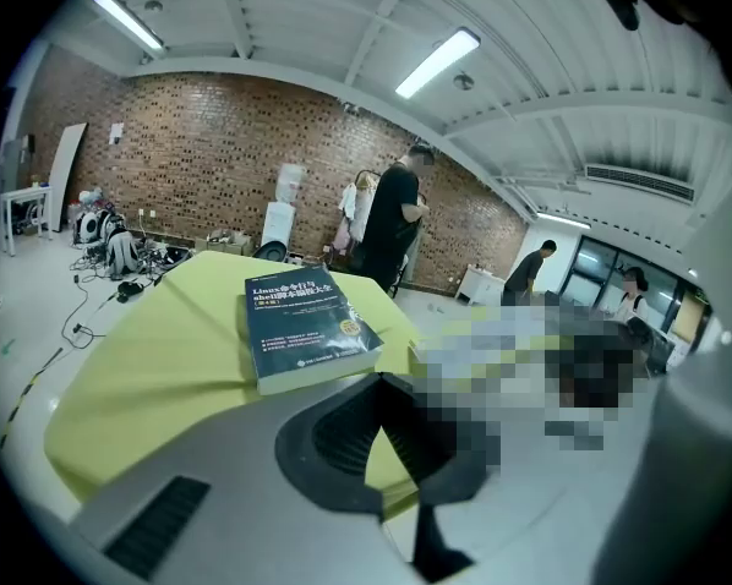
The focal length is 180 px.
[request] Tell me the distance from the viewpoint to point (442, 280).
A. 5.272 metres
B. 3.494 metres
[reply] B
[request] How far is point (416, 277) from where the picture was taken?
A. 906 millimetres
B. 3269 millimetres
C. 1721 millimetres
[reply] B
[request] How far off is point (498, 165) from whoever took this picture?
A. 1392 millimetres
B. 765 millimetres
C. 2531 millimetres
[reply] C
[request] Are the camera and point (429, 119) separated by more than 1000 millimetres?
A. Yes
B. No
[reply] A
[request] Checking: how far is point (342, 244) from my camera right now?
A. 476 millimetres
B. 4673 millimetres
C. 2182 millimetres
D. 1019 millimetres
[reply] C
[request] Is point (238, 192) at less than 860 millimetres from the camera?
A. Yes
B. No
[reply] B
